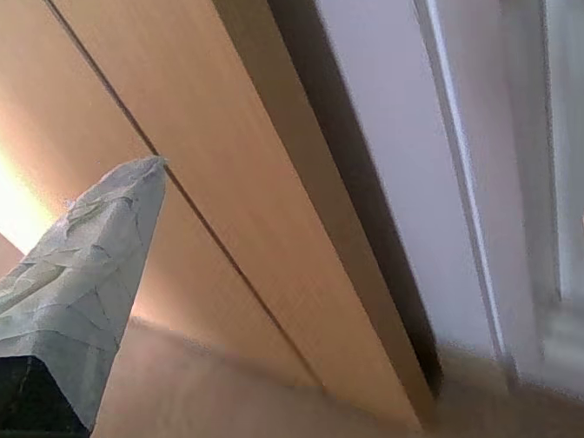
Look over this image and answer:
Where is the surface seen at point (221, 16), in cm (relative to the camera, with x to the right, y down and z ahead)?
(-4.4, -12.8, 35.7)

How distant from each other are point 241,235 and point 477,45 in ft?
0.963

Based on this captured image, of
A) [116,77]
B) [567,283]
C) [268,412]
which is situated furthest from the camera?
[268,412]

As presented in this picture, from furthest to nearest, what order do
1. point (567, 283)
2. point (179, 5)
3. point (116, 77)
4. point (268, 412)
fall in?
point (268, 412) → point (567, 283) → point (116, 77) → point (179, 5)

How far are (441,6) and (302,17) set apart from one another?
0.117 m

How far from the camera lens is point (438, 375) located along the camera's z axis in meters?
0.843

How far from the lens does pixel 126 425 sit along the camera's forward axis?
1.011 m

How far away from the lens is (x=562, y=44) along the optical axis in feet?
1.669

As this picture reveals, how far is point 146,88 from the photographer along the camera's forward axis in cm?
46.9

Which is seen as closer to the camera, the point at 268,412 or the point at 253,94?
the point at 253,94

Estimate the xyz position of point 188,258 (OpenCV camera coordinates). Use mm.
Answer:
(-129, 49, 728)

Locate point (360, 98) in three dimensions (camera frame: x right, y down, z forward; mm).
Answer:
(62, -108, 501)

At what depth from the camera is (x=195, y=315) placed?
94.3 centimetres

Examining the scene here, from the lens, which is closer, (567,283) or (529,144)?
(529,144)

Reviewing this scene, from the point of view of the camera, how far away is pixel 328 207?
1.559 feet

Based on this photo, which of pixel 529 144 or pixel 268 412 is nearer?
pixel 529 144

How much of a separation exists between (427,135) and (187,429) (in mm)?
691

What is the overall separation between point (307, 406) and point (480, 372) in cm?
27.4

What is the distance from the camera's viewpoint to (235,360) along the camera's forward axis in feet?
3.325

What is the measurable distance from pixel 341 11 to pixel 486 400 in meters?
0.606

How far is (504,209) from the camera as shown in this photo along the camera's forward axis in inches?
20.82

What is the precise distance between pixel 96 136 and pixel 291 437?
0.542m

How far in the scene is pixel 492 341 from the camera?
0.736 meters
